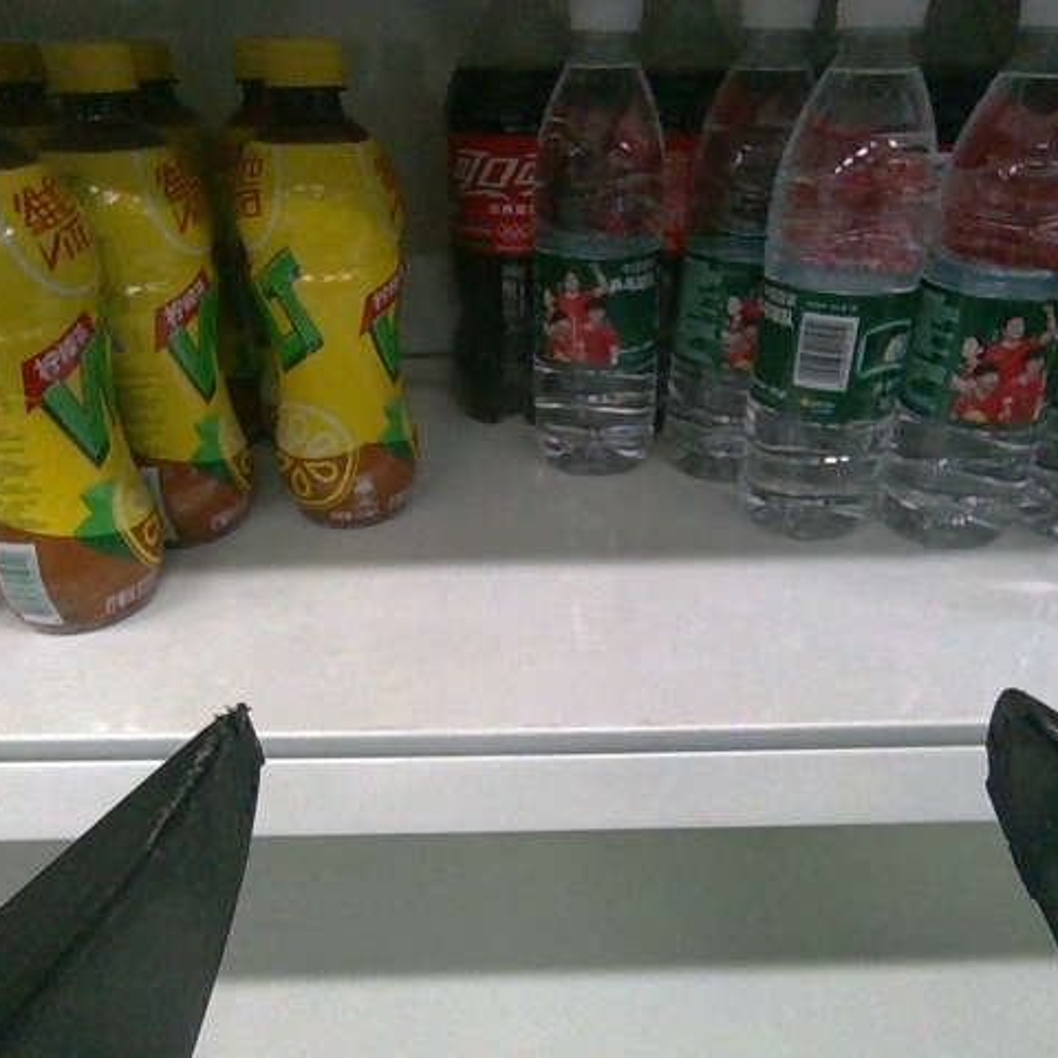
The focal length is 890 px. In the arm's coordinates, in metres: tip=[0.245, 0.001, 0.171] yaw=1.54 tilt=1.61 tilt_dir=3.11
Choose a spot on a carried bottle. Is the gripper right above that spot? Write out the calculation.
Carried bottle: at (1030, 166)
Spot straight below the gripper: below the picture
Error right in the picture ≈ 0.177 m
Error up in the picture ≈ 0.277 m
Picture right, in the arm's axes = (cos(yaw), sin(yaw)) = (cos(1.54), sin(1.54)) = (0.031, 1.000)
Picture up, in the arm's axes = (-sin(yaw), cos(yaw)) = (-1.000, 0.031)
Move = error right × picture right + error up × picture up = 0.177 × (0.031, 1.000) + 0.277 × (-1.000, 0.031) = (-0.272, 0.186) m
Target = tip + move = (0.245, 0.001) + (-0.272, 0.186) = (-0.027, 0.187) m
Length of the move = √((-0.272)² + 0.186²) = 0.330 m
Lined up (within 0.02 m)? 0.330 ≥ 0.02, so no
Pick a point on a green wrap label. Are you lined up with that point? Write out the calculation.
Green wrap label: at (829, 364)
Spot straight below the gripper: below the picture
Error right in the picture ≈ 0.113 m
Error up in the picture ≈ 0.281 m
Picture right, in the arm's axes = (cos(yaw), sin(yaw)) = (cos(1.54), sin(1.54)) = (0.031, 1.000)
Picture up, in the arm's axes = (-sin(yaw), cos(yaw)) = (-1.000, 0.031)
Move = error right × picture right + error up × picture up = 0.113 × (0.031, 1.000) + 0.281 × (-1.000, 0.031) = (-0.277, 0.122) m
Target = tip + move = (0.245, 0.001) + (-0.277, 0.122) = (-0.032, 0.123) m
Length of the move = √((-0.277)² + 0.122²) = 0.303 m
Lined up (within 0.02 m)? 0.303 ≥ 0.02, so no
